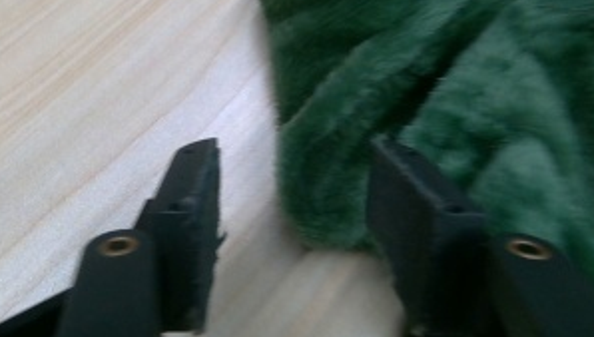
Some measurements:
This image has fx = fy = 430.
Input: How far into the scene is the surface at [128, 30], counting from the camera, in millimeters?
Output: Its depth is about 160mm.
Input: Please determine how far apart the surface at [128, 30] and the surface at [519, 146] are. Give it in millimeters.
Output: Somewhere around 138mm.
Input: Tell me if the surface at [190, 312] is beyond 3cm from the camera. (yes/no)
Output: Yes.
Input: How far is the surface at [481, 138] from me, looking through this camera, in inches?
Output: I'd say 4.5in.
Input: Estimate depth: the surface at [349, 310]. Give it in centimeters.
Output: Around 13.4cm.
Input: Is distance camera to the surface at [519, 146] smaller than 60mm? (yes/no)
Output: No.
